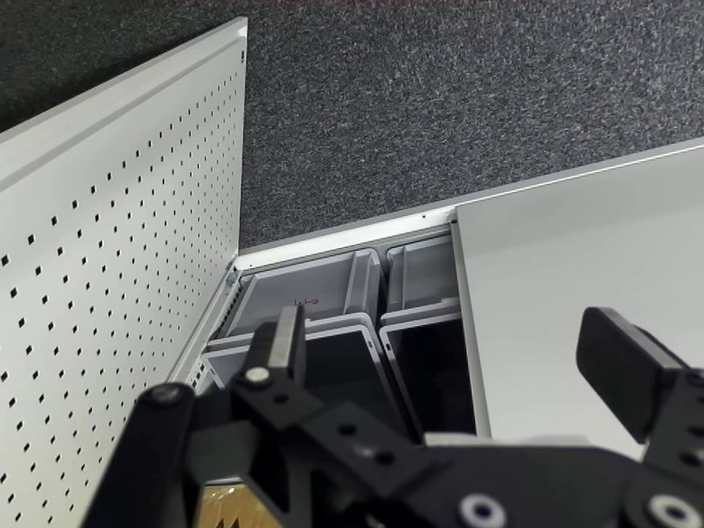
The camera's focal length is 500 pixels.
1. More than 500 mm between the camera and the spot at pixel (243, 45)? Reply YES or NO.
YES
2. Can you measure the spot at pixel (453, 24) to the spot at pixel (160, 220)? Use mm. Reply in plain English.
Straight-line distance, the spot at pixel (453, 24) to the spot at pixel (160, 220): 734 mm.
3. What distance separates the spot at pixel (585, 147) from the spot at pixel (243, 45)? Use mm. Reply in plain English.
The segment joining the spot at pixel (585, 147) and the spot at pixel (243, 45) has a length of 813 mm.
4. Along the viewing direction, how far away is the spot at pixel (335, 234)? Use mm. Reply in plain English.
The depth of the spot at pixel (335, 234) is 1337 mm.
